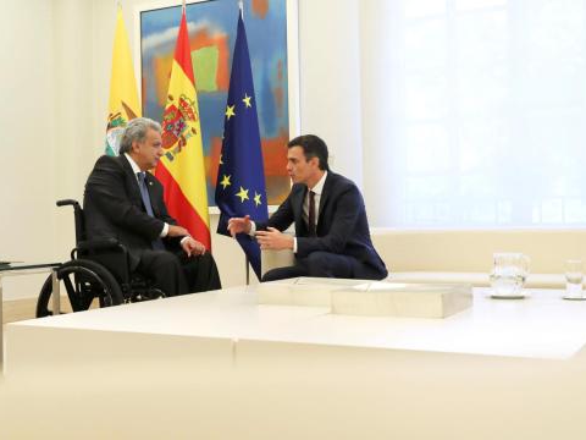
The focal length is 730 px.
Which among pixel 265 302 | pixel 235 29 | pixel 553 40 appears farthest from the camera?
pixel 235 29

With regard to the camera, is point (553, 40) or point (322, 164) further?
point (553, 40)

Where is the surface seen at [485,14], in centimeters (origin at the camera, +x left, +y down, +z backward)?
(-129, -138, -493)

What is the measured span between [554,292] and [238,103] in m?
2.63

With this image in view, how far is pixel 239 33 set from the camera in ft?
15.4

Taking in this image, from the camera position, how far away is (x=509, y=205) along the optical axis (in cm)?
490

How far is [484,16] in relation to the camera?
194 inches

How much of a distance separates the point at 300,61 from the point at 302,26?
260 millimetres

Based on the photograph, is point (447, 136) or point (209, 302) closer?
point (209, 302)

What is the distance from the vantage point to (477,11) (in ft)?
16.2

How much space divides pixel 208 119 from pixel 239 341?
448 centimetres

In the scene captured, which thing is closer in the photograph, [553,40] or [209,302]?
[209,302]

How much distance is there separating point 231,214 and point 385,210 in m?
1.31

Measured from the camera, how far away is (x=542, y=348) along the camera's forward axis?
1136mm

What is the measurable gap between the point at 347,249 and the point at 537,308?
1.66m

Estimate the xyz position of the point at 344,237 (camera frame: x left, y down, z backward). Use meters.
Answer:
(-0.25, 0.09, -3.51)

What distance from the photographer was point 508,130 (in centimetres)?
490

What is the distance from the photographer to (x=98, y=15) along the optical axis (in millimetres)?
6147

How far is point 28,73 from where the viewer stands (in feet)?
18.9

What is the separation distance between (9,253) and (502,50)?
3.92 m

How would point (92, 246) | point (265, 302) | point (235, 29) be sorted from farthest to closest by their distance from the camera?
point (235, 29) → point (92, 246) → point (265, 302)

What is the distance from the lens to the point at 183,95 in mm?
4701

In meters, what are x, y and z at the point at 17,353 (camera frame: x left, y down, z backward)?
(0.62, 0.30, -1.61)
